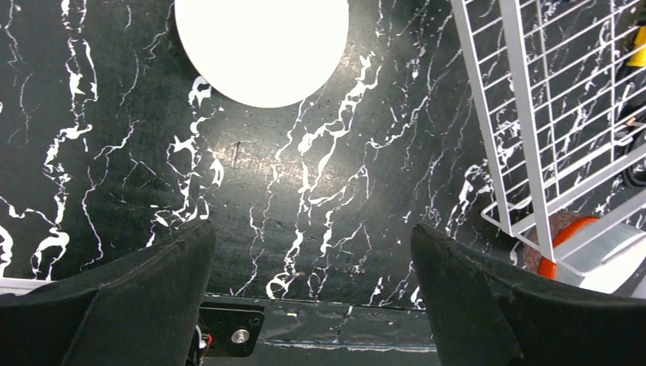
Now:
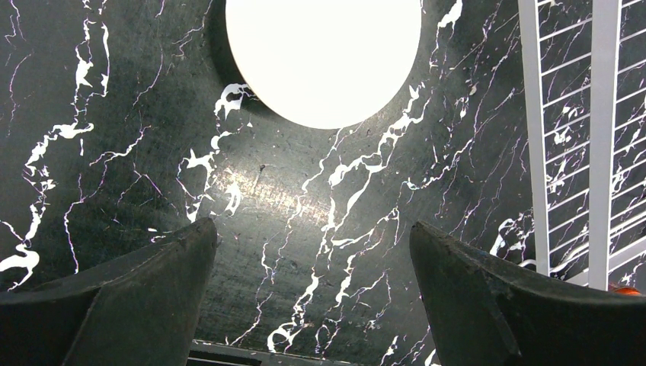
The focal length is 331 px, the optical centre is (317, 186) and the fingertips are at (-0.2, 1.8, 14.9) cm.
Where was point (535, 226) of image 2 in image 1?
[491, 170]
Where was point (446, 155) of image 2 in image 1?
[404, 114]
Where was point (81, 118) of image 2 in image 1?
[80, 121]
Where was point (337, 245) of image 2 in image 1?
[315, 203]
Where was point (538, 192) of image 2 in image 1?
[488, 140]
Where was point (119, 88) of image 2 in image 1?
[106, 92]
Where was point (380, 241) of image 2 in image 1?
[353, 196]
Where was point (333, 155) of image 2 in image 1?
[298, 126]
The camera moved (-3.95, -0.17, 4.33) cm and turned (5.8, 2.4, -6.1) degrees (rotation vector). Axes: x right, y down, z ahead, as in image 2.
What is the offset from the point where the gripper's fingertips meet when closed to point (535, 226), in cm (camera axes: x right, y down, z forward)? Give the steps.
Match in image 1: (491, 170)
Lens distortion: small
Corrected for the turn = (491, 170) rotated by (-5.8, -2.4, 6.1) degrees = (473, 221)
Parallax in x = 473 − 535 = -62 px
Pixels from centre = 473 − 317 = 156 px
Depth = (focal length × move right − pixels from centre × move ahead) ÷ parallax = (331 × (-3.95) − 156 × 4.33) ÷ (-62) = (-1307.45 − 675.48) ÷ (-62) = -1982.93 ÷ (-62) = 32.0 cm
Right of the camera ≈ 21.5 cm
Down from the camera ≈ 3.9 cm
Offset = (right, down, depth) − fingertips = (21.5, 3.9, 32.0) − (-0.2, 1.8, 14.9) = (21.7, 2.1, 17.1) cm
Between the fingers? no
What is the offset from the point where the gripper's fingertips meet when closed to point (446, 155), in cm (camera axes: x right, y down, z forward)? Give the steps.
Match in image 1: (404, 114)
Lens distortion: small
Corrected for the turn = (404, 114) rotated by (-5.8, -2.4, 6.1) degrees = (393, 158)
Parallax in x = 393 − 446 = -53 px
Pixels from centre = 393 − 317 = 76 px
Depth = (focal length × move right − pixels from centre × move ahead) ÷ parallax = (331 × (-3.95) − 76 × 4.33) ÷ (-53) = (-1307.45 − 329.08) ÷ (-53) = -1636.53 ÷ (-53) = 30.9 cm
Right of the camera ≈ 12.2 cm
Down from the camera ≈ -2.8 cm
Offset = (right, down, depth) − fingertips = (12.2, -2.8, 30.9) − (-0.2, 1.8, 14.9) = (12.4, -4.6, 16.0) cm
Between the fingers? no
